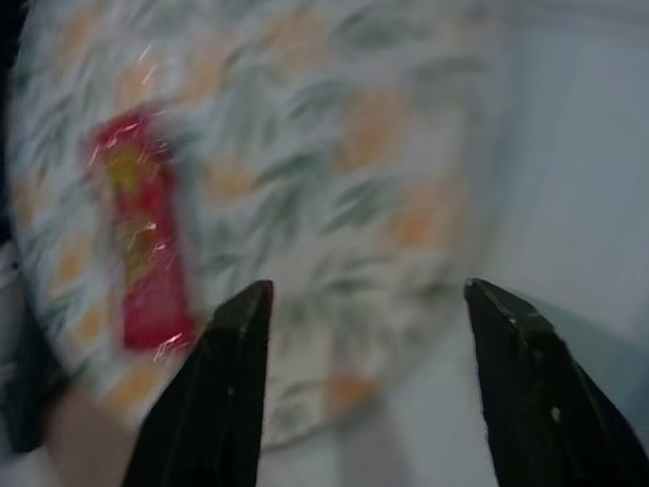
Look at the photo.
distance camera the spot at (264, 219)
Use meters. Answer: 0.172 m
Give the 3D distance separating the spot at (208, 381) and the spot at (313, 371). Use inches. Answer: 3.3 in
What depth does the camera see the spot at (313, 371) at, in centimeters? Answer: 15.9 cm
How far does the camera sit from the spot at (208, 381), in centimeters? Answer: 7.7 cm
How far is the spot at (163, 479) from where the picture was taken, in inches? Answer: 2.5 in
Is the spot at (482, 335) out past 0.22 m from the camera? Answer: No
